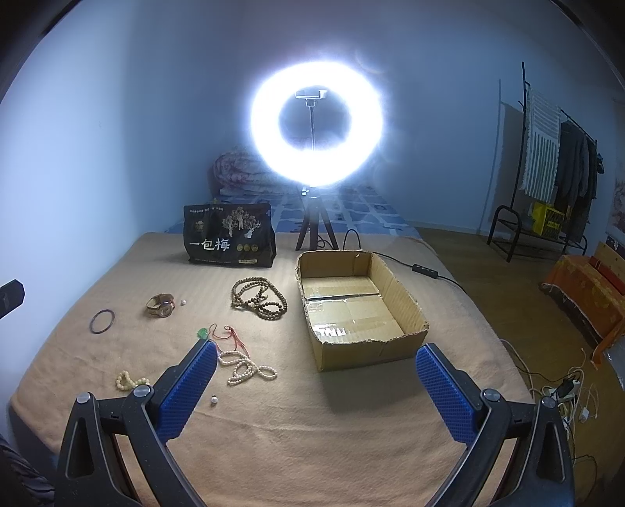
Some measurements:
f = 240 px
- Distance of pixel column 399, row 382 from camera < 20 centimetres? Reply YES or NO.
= NO
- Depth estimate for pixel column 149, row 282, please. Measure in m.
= 0.488
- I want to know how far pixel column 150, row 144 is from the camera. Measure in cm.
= 64.1
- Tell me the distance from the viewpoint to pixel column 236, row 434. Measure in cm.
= 23.3
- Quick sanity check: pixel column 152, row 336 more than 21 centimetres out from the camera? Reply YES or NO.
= YES
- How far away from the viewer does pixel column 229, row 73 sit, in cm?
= 110.5
